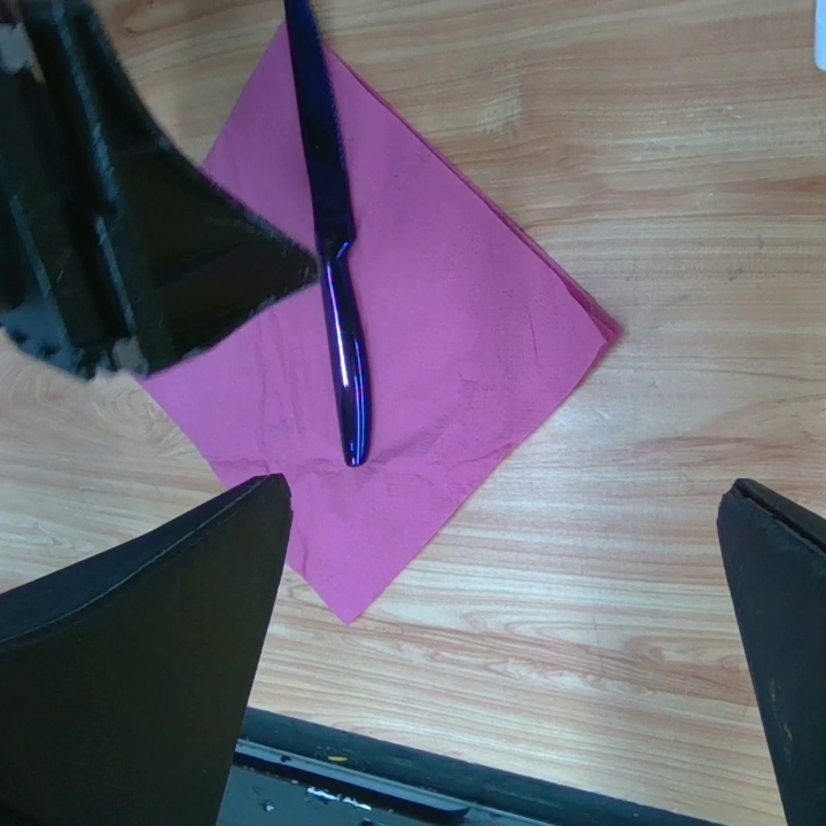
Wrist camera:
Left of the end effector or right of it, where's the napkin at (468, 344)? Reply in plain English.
Relative to my fingers, the napkin at (468, 344) is on my left.
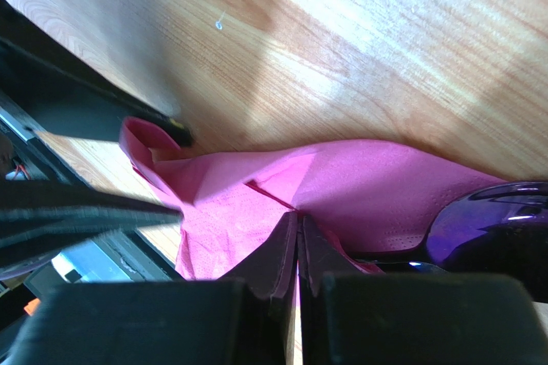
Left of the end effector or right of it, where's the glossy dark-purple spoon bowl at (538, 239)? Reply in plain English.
Relative to my fingers, the glossy dark-purple spoon bowl at (538, 239) is on my right.
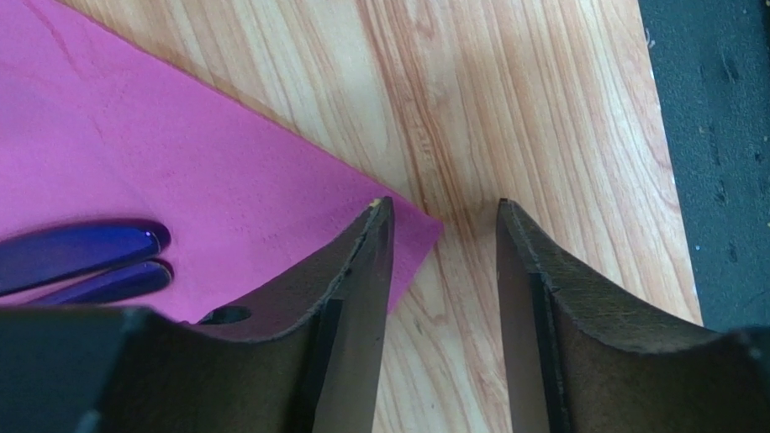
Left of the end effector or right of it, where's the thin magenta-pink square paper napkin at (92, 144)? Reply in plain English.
Relative to my fingers, the thin magenta-pink square paper napkin at (92, 144) is on my left.
